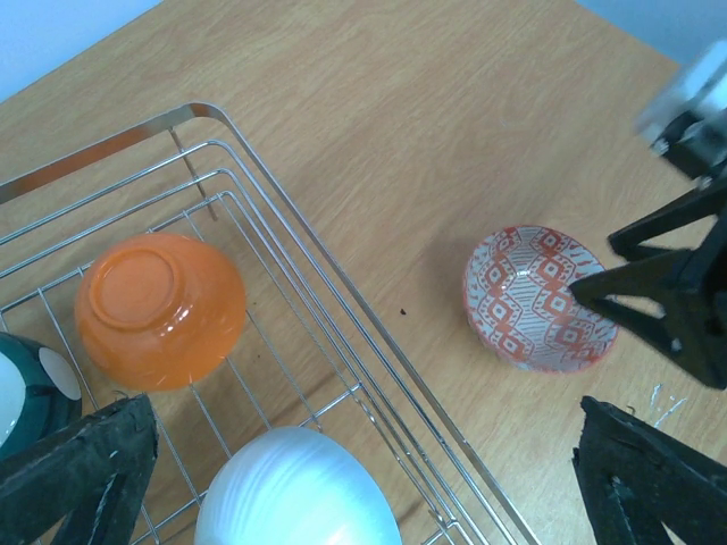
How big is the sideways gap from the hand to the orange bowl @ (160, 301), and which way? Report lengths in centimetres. 12.7 centimetres left
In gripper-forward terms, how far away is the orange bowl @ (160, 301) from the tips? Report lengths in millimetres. ~165 millimetres
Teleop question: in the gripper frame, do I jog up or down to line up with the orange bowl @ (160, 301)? down
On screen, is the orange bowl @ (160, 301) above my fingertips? yes
